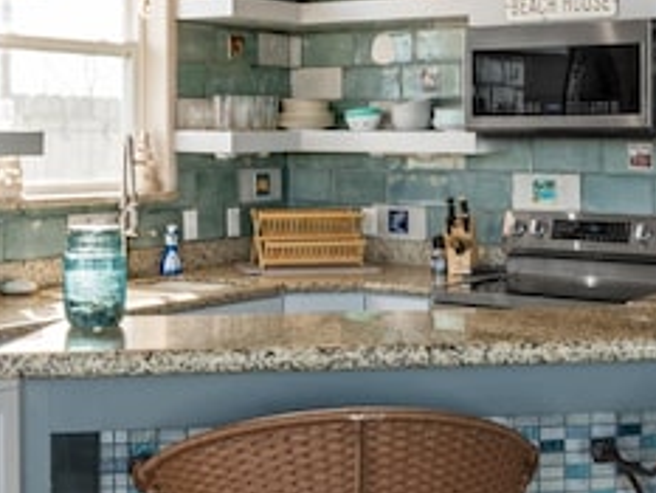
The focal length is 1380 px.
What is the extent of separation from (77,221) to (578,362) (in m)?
2.87

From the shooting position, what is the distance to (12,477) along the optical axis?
12.6ft

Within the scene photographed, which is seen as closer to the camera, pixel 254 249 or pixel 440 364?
pixel 440 364

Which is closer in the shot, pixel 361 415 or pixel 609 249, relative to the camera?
pixel 361 415

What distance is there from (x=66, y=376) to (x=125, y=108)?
125 inches

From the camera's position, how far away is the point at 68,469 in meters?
2.12

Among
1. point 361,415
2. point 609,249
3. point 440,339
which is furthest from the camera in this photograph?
point 609,249

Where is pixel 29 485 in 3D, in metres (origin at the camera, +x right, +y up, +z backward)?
(-0.44, -0.35, -2.00)

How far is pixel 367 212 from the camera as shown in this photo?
18.1 ft

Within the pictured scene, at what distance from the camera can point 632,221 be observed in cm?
486

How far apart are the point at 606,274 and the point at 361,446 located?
10.4 ft

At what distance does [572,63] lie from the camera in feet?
15.2

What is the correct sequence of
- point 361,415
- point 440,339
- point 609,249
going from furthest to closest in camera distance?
point 609,249, point 440,339, point 361,415

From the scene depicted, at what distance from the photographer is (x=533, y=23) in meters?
4.70

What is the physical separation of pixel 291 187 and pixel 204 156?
0.53 m

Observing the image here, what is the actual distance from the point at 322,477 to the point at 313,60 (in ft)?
13.1

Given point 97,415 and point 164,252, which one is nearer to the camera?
point 97,415

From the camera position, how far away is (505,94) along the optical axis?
4802mm

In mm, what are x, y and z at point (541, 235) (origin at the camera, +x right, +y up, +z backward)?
(782, 40, -5033)

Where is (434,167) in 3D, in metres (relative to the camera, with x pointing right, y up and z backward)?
(0.42, 0.31, -5.36)

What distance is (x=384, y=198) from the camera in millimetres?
5497

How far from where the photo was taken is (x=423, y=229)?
5.39m

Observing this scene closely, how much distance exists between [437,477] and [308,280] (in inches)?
121
